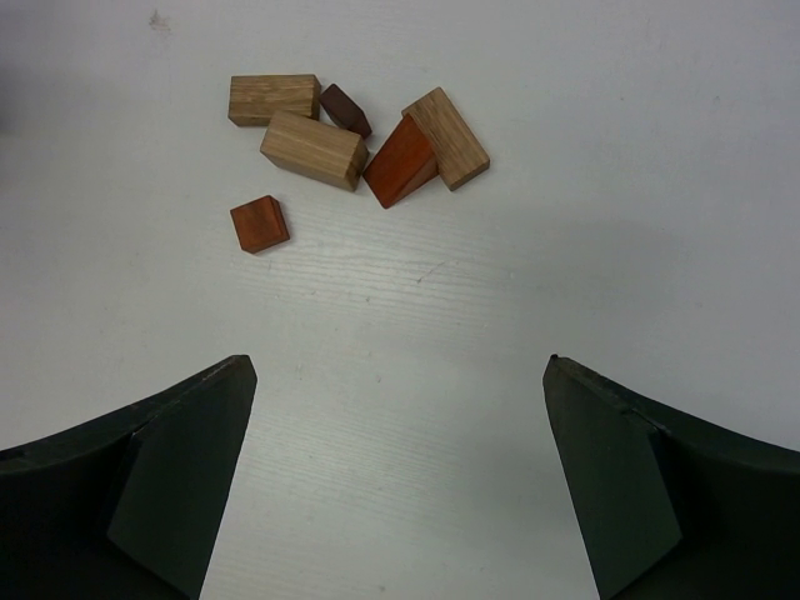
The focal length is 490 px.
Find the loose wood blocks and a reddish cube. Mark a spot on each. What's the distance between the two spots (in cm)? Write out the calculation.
Loose wood blocks: at (314, 150), depth ≈ 30.2 cm
Reddish cube: at (260, 225), depth ≈ 31.9 cm
Offset across the image ≈ 5.7 cm
Depth offset = 31.9 - 30.2 = 1.7 cm
Straight-line distance = sqrt(offset across the image^2 + depth offset^2) = sqrt(5.7^2 + 1.7^2) = 5.9 cm
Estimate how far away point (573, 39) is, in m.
0.32
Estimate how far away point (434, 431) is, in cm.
30.8
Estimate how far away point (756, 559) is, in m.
0.06
